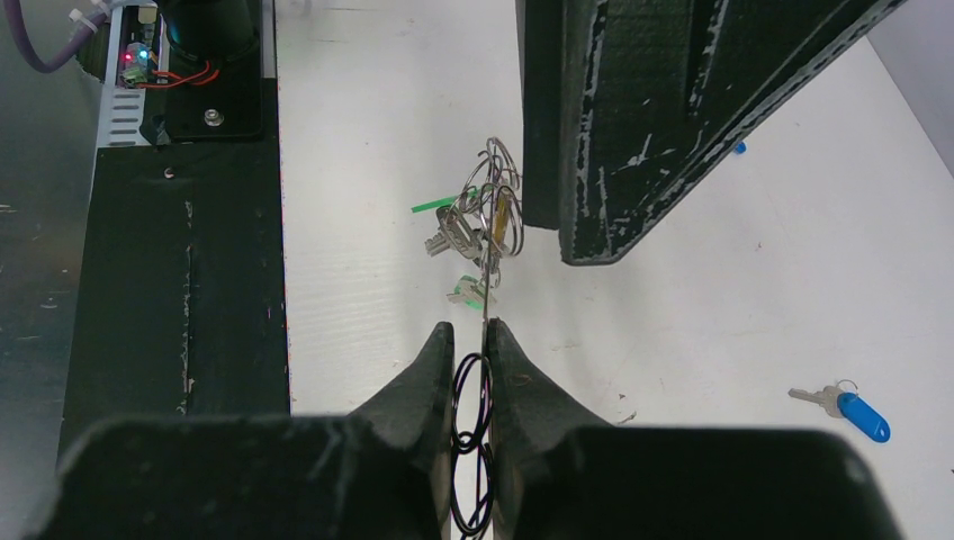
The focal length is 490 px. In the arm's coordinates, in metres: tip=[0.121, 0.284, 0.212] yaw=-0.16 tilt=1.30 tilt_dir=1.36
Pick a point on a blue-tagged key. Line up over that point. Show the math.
Blue-tagged key: pixel (856, 410)
Where the gripper would land: (420, 417)
Error right in the picture ≈ 0.345 m
Error up in the picture ≈ 0.012 m
Picture right, in the arm's axes = (cos(yaw), sin(yaw)) = (cos(-0.16), sin(-0.16)) = (0.987, -0.159)
Picture up, in the arm's axes = (-sin(yaw), cos(yaw)) = (0.159, 0.987)
Move = error right × picture right + error up × picture up = 0.345 × (0.987, -0.159) + 0.012 × (0.159, 0.987) = (0.342, -0.043) m
New position = tip + move = (0.121, 0.284) + (0.342, -0.043) = (0.463, 0.241) m
Length of the move = √(0.342² + (-0.043)²) = 0.345 m
Lined up already (within 0.02 m)? 0.345 ≥ 0.02, so no
